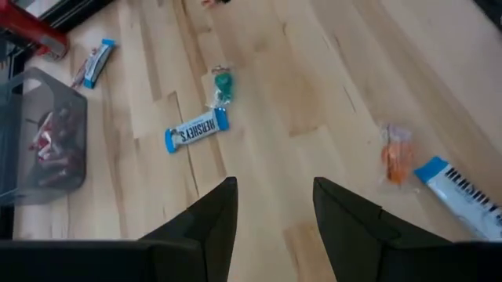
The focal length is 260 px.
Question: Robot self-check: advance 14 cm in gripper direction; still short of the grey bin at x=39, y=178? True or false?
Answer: true

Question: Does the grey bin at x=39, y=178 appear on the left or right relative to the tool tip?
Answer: left

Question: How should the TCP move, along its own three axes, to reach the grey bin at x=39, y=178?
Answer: left: 30.8 cm, down: 11.0 cm and forward: 21.3 cm

